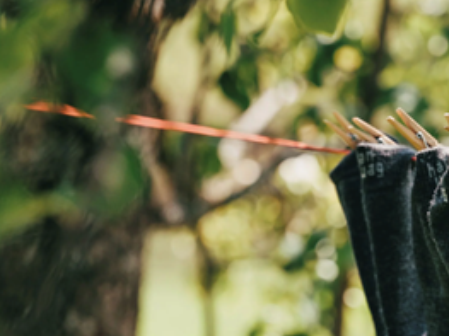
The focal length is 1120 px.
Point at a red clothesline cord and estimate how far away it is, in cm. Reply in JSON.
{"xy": [181, 127], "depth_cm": 134.9}
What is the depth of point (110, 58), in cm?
75.0
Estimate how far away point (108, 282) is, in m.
1.686
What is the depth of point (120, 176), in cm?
73.9
